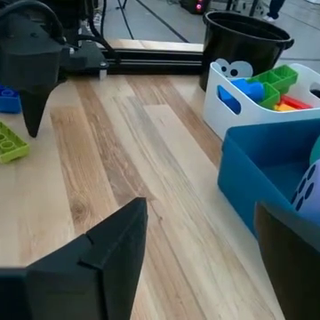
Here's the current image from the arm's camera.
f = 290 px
How far ahead, along the approach direction, is the small blue brick located at 5,96 from the gripper fingers? (in centimetres) A rough figure will do.
That'd be 26 centimeters.
what sideways move puts the gripper in line with the small blue brick located at 5,96? (in centimetres) A rough figure will do.
Looks like 22 centimeters to the left.
